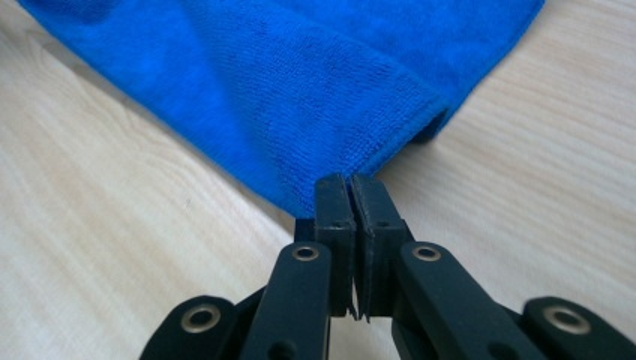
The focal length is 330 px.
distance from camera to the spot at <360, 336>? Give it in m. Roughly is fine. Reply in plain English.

Looks like 0.12 meters.

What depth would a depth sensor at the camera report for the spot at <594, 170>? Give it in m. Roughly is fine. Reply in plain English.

Roughly 0.14 meters from the viewpoint.

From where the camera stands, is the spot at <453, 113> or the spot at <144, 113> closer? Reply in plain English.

The spot at <453, 113> sits closer.

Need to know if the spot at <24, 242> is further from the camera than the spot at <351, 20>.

No

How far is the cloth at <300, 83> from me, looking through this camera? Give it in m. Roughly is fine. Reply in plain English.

Roughly 0.16 meters from the viewpoint.

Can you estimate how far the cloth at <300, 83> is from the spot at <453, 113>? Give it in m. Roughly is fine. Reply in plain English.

Roughly 0.08 meters in a straight line.

